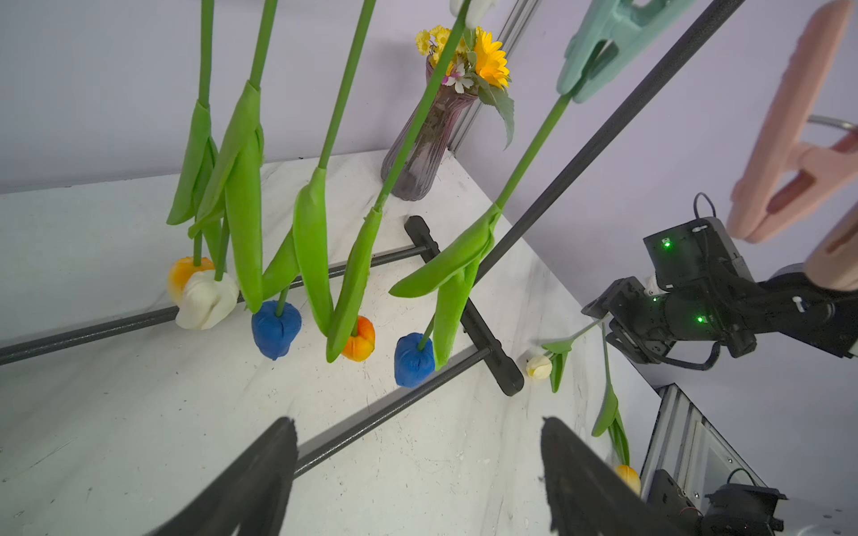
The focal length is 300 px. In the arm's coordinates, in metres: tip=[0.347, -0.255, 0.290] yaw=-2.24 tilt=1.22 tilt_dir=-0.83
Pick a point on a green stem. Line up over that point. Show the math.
Green stem: at (260, 41)
Where the gripper would land: (305, 509)
Gap right in the picture ≈ -0.095 m
Gap up in the picture ≈ 0.141 m
Picture right, in the arm's axes = (cos(yaw), sin(yaw)) = (cos(-2.24), sin(-2.24)) = (-0.620, -0.784)
Picture up, in the arm's axes = (-sin(yaw), cos(yaw)) = (0.784, -0.620)
Move = gap right × picture right + gap up × picture up = -0.095 × (-0.620, -0.784) + 0.141 × (0.784, -0.620) = (0.169, -0.013) m
New position = tip + move = (0.347, -0.255) + (0.169, -0.013) = (0.516, -0.268) m
Length of the move = √(0.169² + (-0.013)²) = 0.169 m
Already lined up (within 0.02 m)? 0.169 ≥ 0.02, so no
